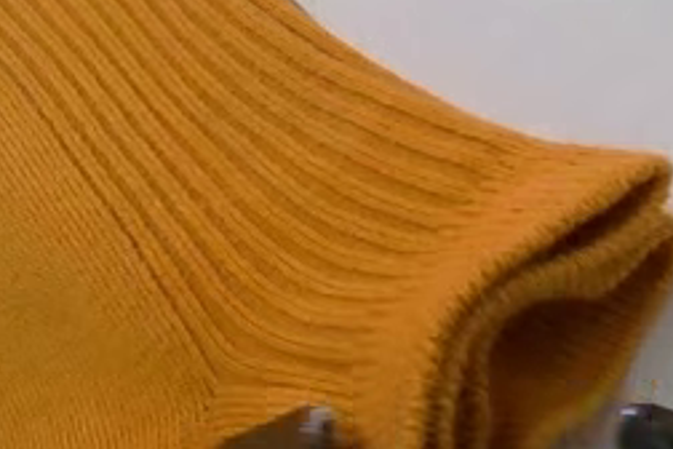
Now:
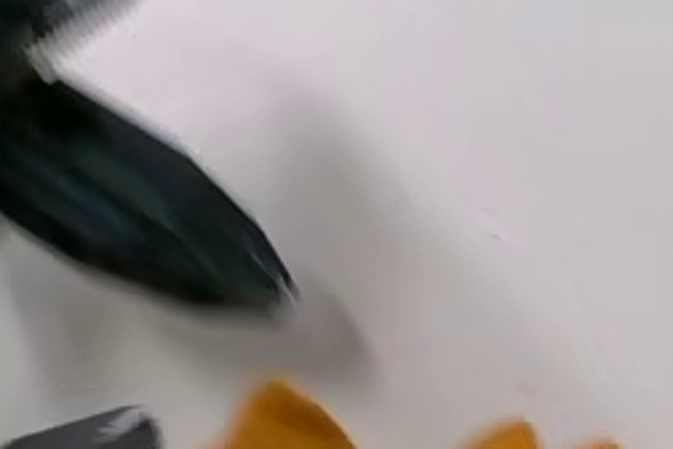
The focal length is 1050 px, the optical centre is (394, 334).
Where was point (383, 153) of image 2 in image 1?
out of view
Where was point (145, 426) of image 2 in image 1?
on the gripper
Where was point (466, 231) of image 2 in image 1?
out of view
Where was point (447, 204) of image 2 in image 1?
out of view
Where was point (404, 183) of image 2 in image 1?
out of view
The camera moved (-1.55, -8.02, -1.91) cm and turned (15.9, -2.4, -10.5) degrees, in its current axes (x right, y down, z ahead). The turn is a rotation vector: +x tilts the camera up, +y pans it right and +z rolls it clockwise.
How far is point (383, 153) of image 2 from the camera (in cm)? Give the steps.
Match in image 1: out of view, so can't triangulate
Depth by eye ≈ 28.1 cm
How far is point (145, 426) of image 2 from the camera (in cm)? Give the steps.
Match in image 1: it moves with the camera, so can't triangulate
Depth by eye ≈ 10.2 cm
